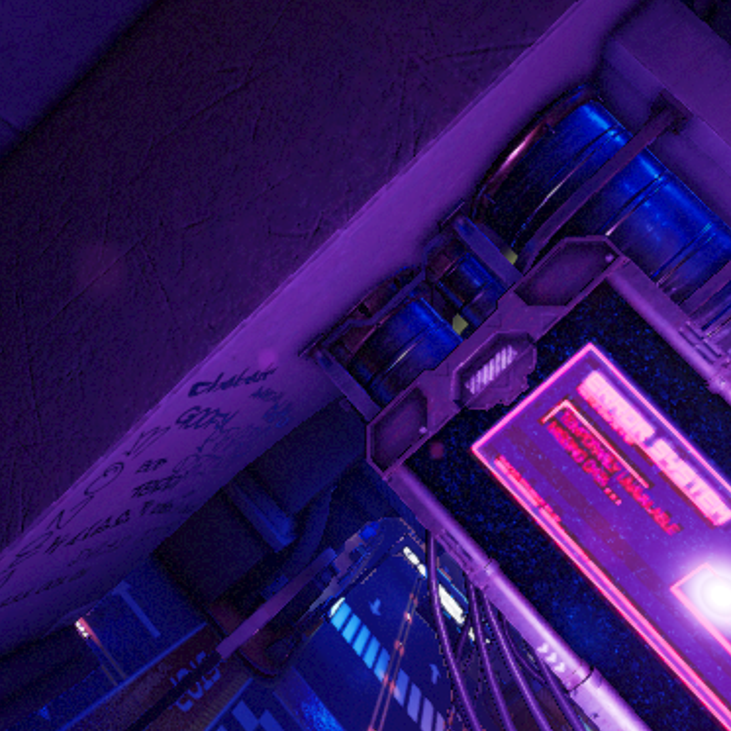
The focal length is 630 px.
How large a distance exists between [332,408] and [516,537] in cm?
1744

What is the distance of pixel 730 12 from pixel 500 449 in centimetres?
479

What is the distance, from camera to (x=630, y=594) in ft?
19.0

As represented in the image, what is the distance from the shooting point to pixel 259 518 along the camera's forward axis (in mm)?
22624

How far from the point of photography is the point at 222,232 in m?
5.57

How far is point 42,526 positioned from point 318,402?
5204 mm

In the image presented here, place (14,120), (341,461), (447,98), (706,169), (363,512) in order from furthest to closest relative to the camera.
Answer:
(363,512) → (341,461) → (706,169) → (14,120) → (447,98)

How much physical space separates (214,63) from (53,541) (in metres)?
4.84

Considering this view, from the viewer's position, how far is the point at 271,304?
553 centimetres

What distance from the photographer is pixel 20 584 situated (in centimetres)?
656

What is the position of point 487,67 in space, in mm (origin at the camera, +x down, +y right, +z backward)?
(-2423, 998, -5360)

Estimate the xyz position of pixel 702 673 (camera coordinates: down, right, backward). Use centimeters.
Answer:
(287, 312, -561)

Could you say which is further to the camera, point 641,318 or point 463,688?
point 463,688

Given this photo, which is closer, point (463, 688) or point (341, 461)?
point (463, 688)

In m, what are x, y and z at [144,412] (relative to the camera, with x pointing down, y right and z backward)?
(0.43, -1.95, -5.50)

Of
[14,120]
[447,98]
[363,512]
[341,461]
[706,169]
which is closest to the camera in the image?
[447,98]

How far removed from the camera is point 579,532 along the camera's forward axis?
233 inches

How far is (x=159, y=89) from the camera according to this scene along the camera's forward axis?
19.0 ft

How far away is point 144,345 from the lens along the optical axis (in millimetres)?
5568

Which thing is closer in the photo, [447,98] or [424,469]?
[447,98]

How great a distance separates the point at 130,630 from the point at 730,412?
732 inches

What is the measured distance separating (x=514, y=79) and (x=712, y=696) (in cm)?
582

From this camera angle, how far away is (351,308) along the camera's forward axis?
7.36 m
